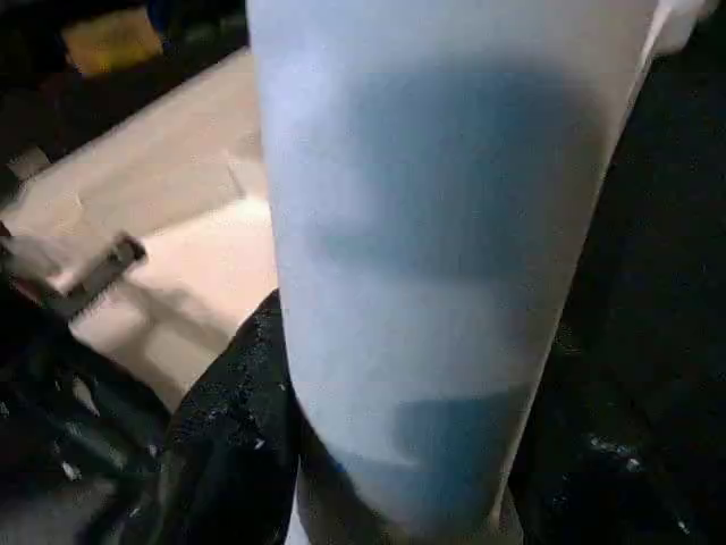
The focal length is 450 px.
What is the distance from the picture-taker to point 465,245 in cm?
4.9

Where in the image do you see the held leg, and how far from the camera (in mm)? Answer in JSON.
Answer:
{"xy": [432, 250], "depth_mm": 50}

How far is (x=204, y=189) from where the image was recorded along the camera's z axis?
35.0 centimetres
